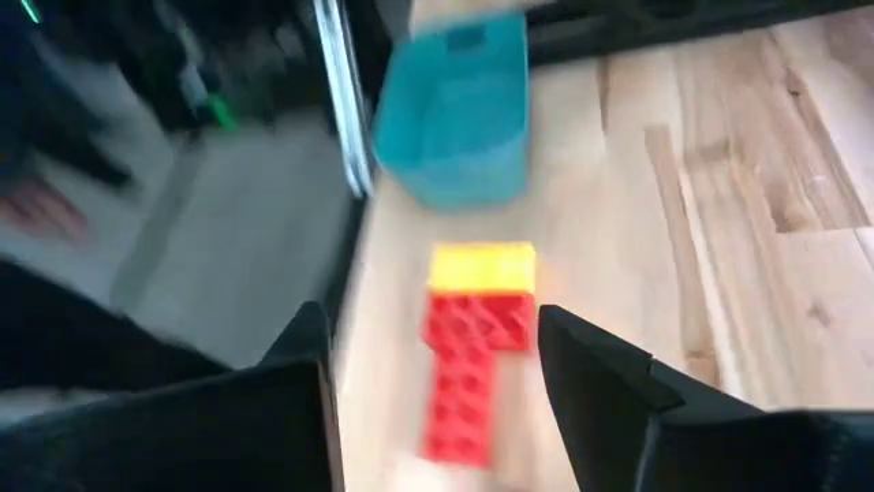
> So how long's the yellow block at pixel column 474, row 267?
0.065 metres.
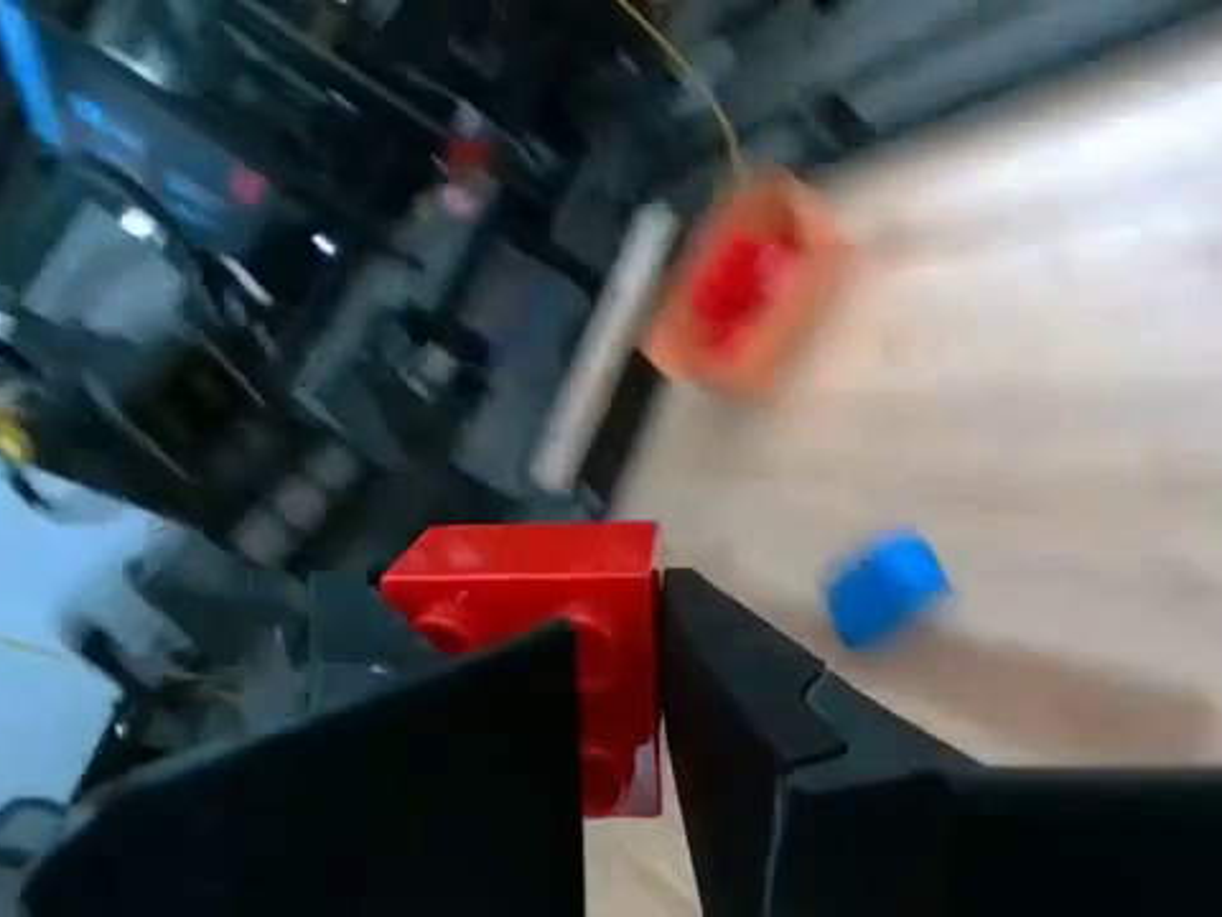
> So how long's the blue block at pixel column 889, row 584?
0.061 metres.
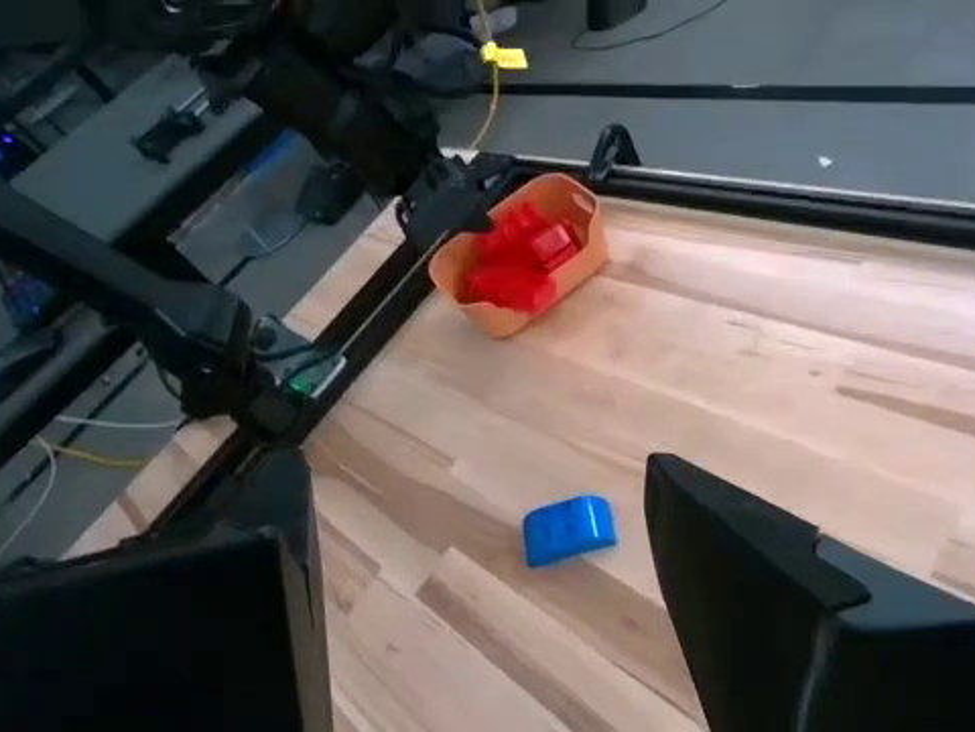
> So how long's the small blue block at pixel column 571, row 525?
0.061 metres.
